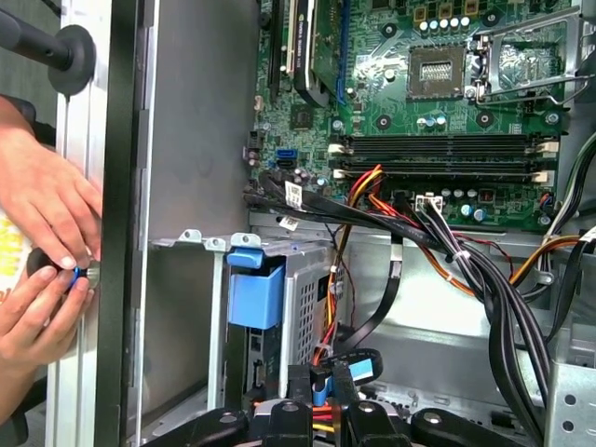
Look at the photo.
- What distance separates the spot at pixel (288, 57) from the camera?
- Depth: 31 cm.
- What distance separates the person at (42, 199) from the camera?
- Depth: 39 cm.
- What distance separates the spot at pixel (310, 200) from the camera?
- Depth: 25 cm.
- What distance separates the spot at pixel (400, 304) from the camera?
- Depth: 31 cm.
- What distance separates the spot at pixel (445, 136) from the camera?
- Depth: 28 cm.
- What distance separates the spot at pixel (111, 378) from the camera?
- Depth: 20 cm.
